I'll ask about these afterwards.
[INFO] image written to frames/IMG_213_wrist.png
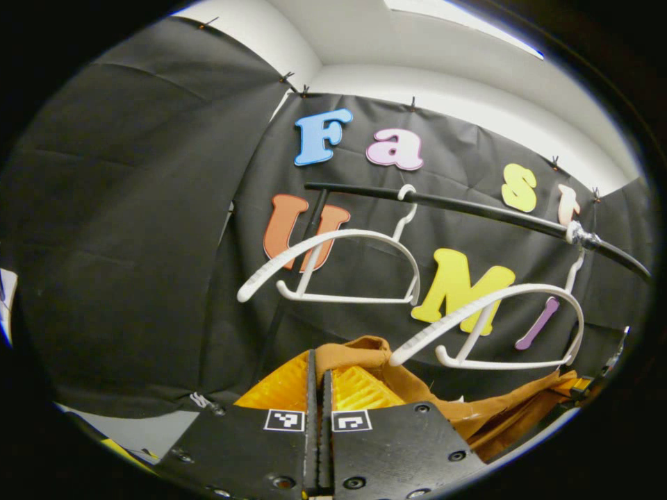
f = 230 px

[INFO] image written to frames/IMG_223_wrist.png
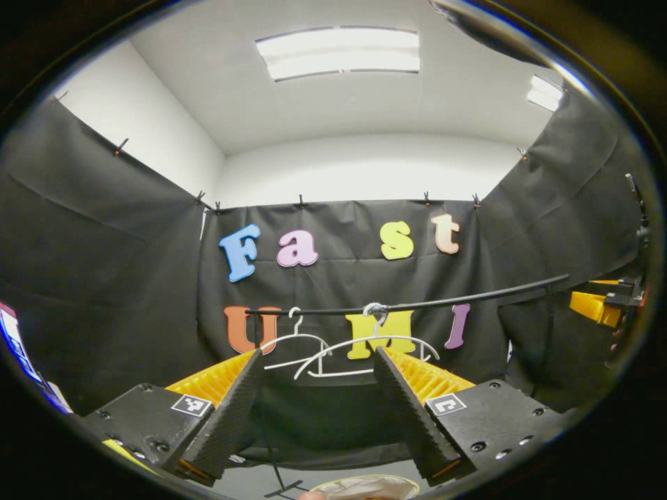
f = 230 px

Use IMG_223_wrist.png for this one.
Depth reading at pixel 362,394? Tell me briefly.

81.7 cm from the camera.

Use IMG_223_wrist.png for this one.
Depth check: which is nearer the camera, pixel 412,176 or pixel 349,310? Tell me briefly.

Pixel 349,310 is the nearer one.

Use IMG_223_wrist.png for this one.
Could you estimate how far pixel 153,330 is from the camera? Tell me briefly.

Looks like 65.6 cm.

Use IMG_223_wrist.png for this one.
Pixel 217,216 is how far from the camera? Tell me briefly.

I'd say 121.7 cm.

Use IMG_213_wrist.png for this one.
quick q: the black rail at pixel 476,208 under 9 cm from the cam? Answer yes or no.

No.

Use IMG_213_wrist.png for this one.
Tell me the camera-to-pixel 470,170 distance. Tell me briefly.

66.0 cm, roughly.

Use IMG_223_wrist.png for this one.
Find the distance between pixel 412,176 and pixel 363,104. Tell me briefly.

93.8 cm

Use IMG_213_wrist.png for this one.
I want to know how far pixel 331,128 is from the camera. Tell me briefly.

I'd estimate 76.2 cm.

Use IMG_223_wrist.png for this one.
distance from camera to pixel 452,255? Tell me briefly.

About 104.7 cm from the camera.

